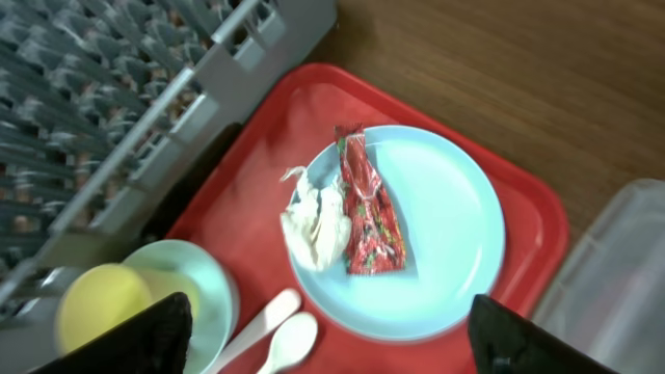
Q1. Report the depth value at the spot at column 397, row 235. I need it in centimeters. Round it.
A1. around 29 cm

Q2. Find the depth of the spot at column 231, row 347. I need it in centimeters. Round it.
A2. around 31 cm

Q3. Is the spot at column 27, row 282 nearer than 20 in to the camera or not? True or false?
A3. true

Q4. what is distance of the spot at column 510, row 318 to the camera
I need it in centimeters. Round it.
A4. around 8 cm

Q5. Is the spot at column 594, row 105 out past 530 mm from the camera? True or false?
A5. false

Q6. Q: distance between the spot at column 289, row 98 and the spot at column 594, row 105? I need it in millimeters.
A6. around 290 mm

